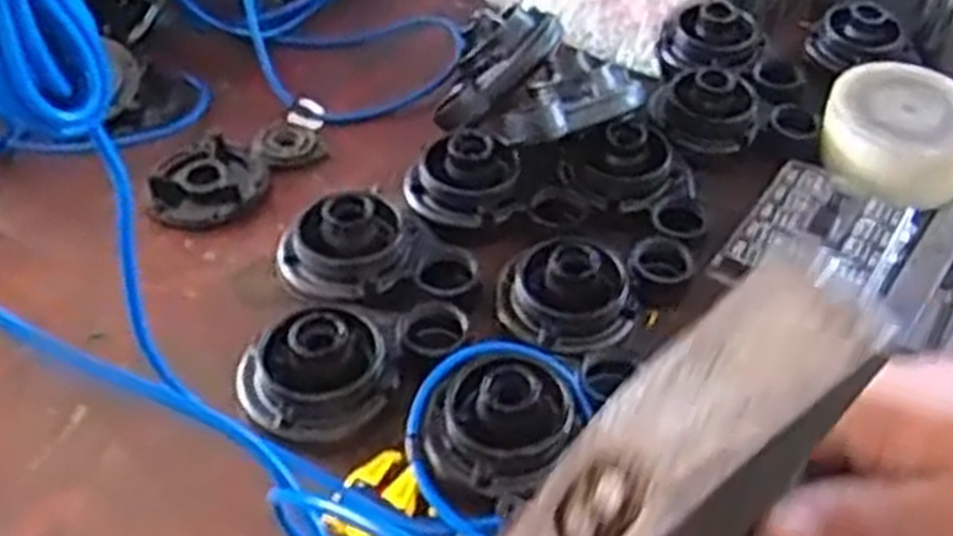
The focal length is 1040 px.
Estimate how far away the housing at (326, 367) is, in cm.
76.9
